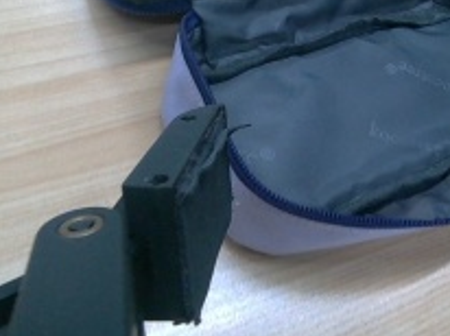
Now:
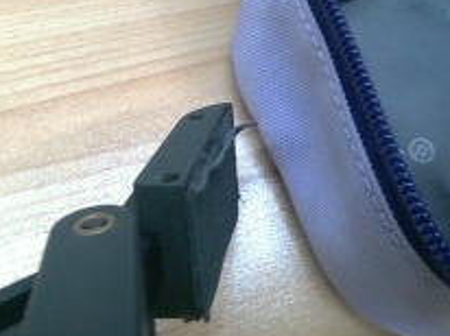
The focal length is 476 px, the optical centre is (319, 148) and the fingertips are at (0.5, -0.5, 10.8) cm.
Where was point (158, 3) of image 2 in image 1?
[117, 88]
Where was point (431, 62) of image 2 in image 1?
[277, 109]
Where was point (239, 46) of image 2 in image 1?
[164, 108]
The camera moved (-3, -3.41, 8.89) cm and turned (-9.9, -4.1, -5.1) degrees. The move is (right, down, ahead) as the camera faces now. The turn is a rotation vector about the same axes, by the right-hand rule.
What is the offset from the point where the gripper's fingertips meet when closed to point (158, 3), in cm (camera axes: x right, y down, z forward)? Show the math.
Match in image 1: (117, 88)
Lens distortion: small
With the camera's turn undone = (117, 88) rotated by (9.9, 4.1, 5.1) degrees = (159, -12)
Disparity in y = -12 - 3 = -15 px
Pixels from centre = -12 - 148 = -160 px
Depth = (focal length * move down - pixels from centre * move ahead) / disparity = (476 * (-3.41) - (-160) * 8.89) / (-15) = (-1623.16 - (-1422.4)) / (-15) = -200.76 / (-15) = 13.4 cm
Right of the camera = (x - centre x) * depth / focal length = (158 - 319) * 13.4 / 476 = -4.5 cm
Down from the camera = (y - centre y) * depth / focal length = (3 - 148) * 13.4 / 476 = -4.1 cm
Offset = (right, down, depth) - fingertips = (-4.5, -4.1, 13.4) - (0.5, -0.5, 10.8) = (-5.0, -3.6, 2.6) cm
Between the fingers? no
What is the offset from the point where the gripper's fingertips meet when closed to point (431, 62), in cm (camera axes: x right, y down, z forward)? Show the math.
Match in image 1: (277, 109)
Lens distortion: small
With the camera's turn undone = (277, 109) rotated by (9.9, 4.1, 5.1) degrees = (318, 22)
Disparity in x = 318 - 431 = -113 px
Pixels from centre = 318 - 319 = -1 px
Depth = (focal length * move right - pixels from centre * move ahead) / disparity = (476 * (-3) - (-1) * 8.89) / (-113) = (-1428 - (-8.89)) / (-113) = -1419.11 / (-113) = 12.6 cm
Right of the camera = (x - centre x) * depth / focal length = (431 - 319) * 12.6 / 476 = 3.0 cm
Down from the camera = (y - centre y) * depth / focal length = (62 - 148) * 12.6 / 476 = -2.3 cm
Offset = (right, down, depth) - fingertips = (3.0, -2.3, 12.6) - (0.5, -0.5, 10.8) = (2.5, -1.8, 1.8) cm
Between the fingers? no
